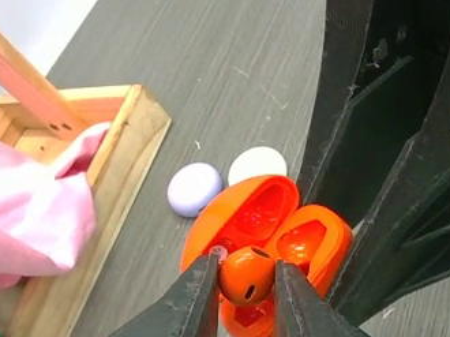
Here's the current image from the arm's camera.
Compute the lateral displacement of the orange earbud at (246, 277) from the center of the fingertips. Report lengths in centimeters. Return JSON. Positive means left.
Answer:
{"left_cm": -0.1}
